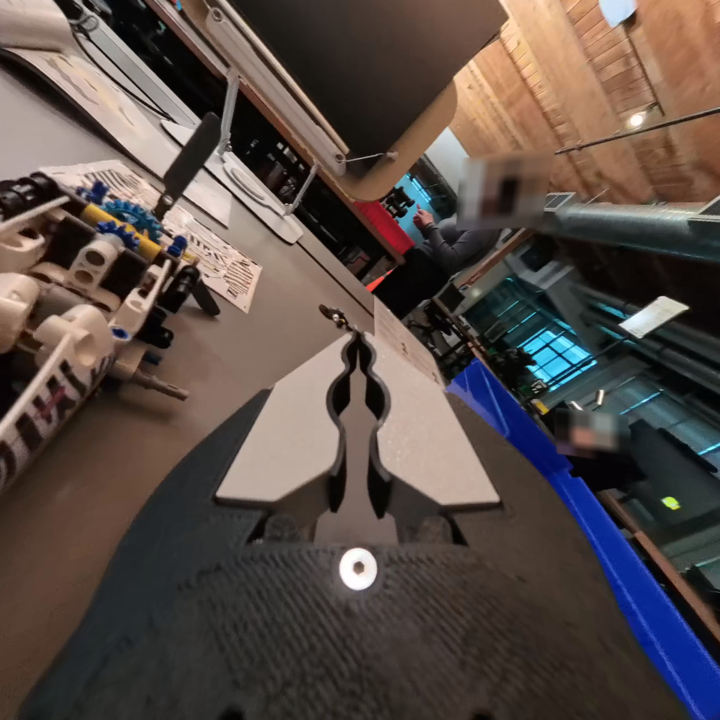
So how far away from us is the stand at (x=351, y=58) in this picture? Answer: Somewhere near 15.4 inches.
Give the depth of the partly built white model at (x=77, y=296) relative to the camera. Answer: Roughly 3.8 inches.
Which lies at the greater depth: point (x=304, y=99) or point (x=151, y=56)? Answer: Point (x=151, y=56) is further.
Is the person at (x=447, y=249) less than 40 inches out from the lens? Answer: No
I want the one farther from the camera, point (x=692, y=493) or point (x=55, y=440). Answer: Point (x=692, y=493).
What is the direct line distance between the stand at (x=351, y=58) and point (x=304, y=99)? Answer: I'd say 3.5 inches.
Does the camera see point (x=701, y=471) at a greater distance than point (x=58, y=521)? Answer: Yes
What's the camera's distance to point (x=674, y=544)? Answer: I'd say 190.9 inches.
